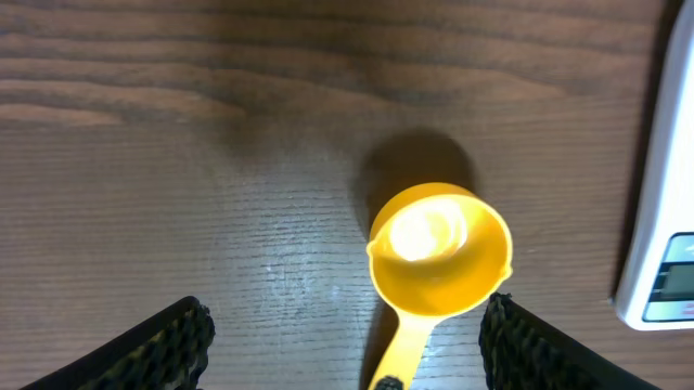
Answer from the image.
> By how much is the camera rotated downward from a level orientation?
Around 77°
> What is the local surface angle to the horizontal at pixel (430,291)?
Around 59°
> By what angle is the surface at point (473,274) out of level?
Around 63°
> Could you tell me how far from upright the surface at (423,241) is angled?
Around 88°
